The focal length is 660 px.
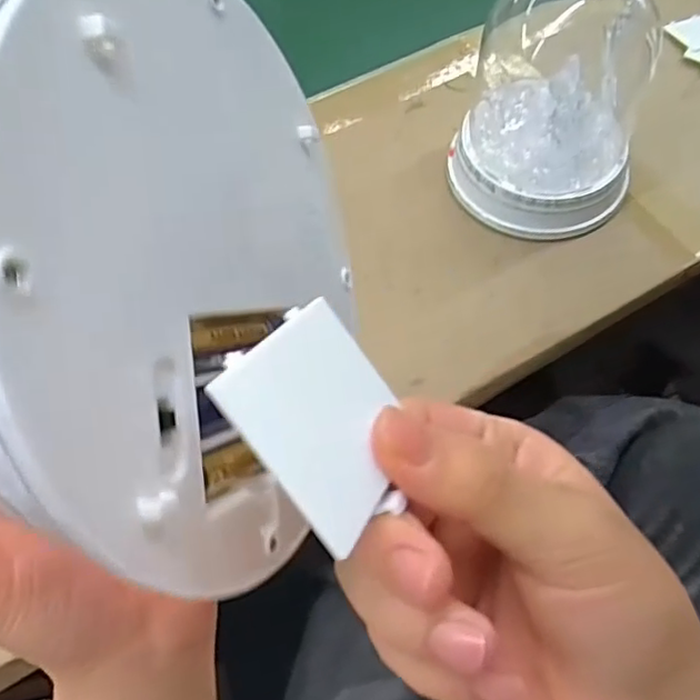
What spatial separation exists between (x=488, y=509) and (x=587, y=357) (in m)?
1.03

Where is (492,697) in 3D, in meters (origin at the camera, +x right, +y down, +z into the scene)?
(0.035, 0.084, 0.160)

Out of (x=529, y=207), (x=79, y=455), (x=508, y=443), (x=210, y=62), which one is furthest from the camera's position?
(x=529, y=207)

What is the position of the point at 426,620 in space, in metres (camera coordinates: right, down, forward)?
(0.018, 0.064, 0.156)

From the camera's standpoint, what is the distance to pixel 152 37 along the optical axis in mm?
149

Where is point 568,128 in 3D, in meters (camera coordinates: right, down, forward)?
(0.170, -0.173, 0.503)

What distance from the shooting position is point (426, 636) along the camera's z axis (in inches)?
6.13

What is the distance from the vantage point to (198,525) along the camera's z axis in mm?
151

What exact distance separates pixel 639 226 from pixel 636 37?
0.15m

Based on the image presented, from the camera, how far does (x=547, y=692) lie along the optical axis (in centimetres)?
18.8

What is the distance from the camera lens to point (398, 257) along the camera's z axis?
1.822ft

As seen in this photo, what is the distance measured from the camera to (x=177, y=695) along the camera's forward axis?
250 mm

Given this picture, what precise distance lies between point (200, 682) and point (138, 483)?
0.16 metres

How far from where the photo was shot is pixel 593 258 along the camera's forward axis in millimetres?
526

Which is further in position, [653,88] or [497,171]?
[653,88]

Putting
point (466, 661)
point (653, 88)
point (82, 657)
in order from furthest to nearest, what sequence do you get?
point (653, 88) → point (82, 657) → point (466, 661)

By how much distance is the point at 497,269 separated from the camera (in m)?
0.54

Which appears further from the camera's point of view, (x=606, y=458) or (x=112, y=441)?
(x=606, y=458)

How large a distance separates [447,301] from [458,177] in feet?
0.39

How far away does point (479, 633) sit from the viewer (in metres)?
0.15

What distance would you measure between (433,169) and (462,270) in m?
0.11

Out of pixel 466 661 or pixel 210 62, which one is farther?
pixel 210 62

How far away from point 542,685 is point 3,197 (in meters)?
0.18
